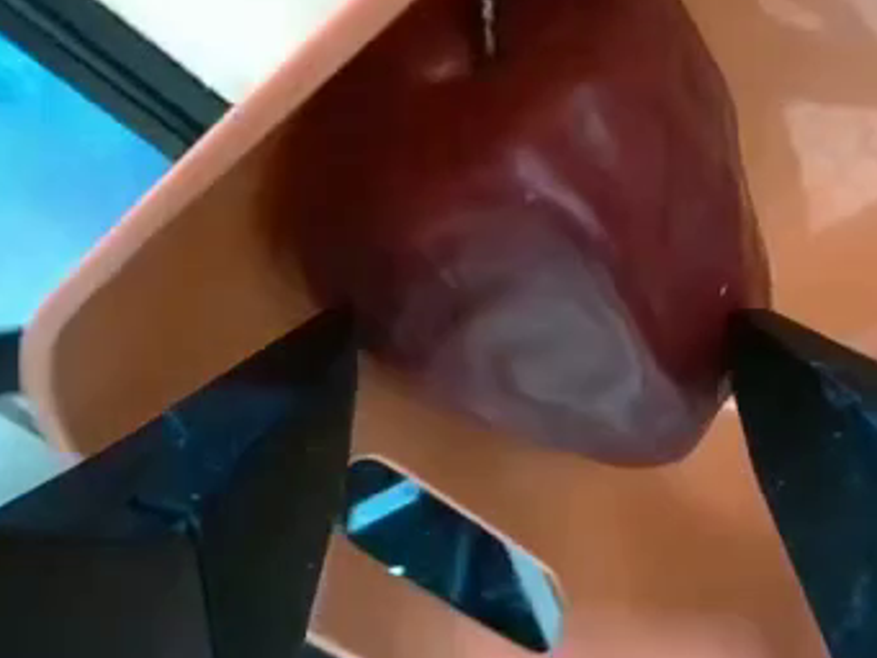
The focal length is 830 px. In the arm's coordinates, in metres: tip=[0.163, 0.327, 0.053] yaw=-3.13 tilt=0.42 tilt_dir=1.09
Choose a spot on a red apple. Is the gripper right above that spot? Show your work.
Red apple: pixel (531, 242)
Spot straight below the gripper: (571, 360)
Error right in the picture ≈ -0.006 m
Error up in the picture ≈ 0.022 m
Picture right, in the arm's axes = (cos(yaw), sin(yaw)) = (cos(-3.13), sin(-3.13)) = (-1.000, -0.012)
Picture up, in the arm's axes = (-sin(yaw), cos(yaw)) = (0.012, -1.000)
Move = error right * picture right + error up * picture up = -0.006 * (-1.000, -0.012) + 0.022 * (0.012, -1.000) = (0.006, -0.022) m
Goal = tip + move = (0.163, 0.327) + (0.006, -0.022) = (0.169, 0.305) m
Length of the move = sqrt(0.006^2 + (-0.022)^2) = 0.023 m
Lined up (within 0.02 m)? 0.023 >= 0.02, so no
